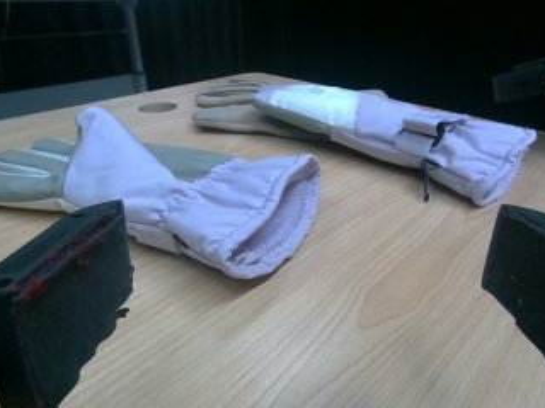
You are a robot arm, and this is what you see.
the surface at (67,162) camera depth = 27.2 centimeters.
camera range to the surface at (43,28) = 103.3 centimeters.
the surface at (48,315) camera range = 6.4 centimeters.
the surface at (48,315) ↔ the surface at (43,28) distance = 125.4 centimeters.
